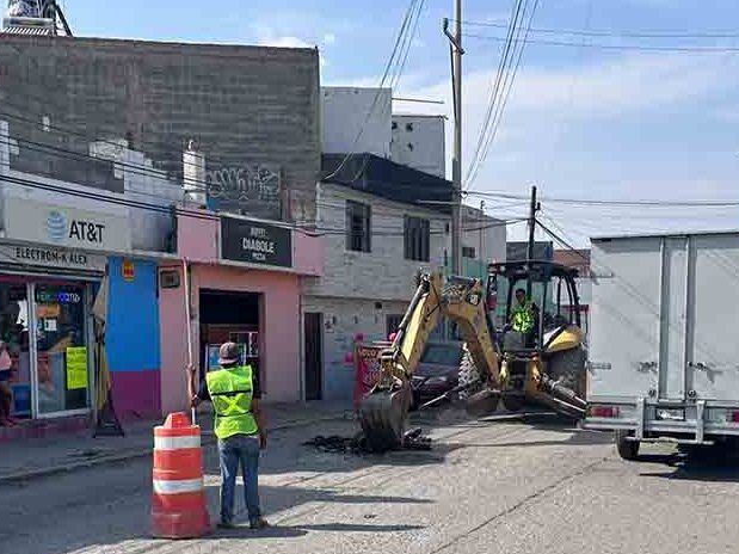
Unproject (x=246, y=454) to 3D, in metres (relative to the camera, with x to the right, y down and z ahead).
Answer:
(-1.15, 1.65, 8.62)

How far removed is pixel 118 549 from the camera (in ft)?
25.5

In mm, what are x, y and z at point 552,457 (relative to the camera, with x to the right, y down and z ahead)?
(2637, 2630, 13776)

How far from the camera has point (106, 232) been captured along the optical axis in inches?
704

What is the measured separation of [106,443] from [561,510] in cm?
857

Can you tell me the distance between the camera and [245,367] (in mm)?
8743

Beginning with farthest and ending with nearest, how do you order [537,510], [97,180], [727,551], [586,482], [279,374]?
1. [279,374]
2. [97,180]
3. [586,482]
4. [537,510]
5. [727,551]

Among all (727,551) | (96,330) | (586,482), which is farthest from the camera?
(96,330)

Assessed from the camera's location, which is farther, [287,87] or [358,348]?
[287,87]

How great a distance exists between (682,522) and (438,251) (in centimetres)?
2328

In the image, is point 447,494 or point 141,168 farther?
point 141,168

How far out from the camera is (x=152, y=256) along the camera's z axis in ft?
63.5

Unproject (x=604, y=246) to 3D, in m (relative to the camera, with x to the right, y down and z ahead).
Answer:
(3.16, -0.40, 13.04)

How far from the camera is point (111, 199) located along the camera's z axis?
18050 mm

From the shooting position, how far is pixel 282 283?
24.3 m

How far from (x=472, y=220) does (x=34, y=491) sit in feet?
94.1

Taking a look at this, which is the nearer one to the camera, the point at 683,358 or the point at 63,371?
the point at 683,358

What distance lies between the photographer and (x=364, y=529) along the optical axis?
8.66 m

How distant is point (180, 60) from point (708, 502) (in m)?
19.6

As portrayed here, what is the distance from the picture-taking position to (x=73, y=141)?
23315mm

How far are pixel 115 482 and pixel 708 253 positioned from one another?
814 cm

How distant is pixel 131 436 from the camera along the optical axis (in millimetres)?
16638

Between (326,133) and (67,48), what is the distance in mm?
9154
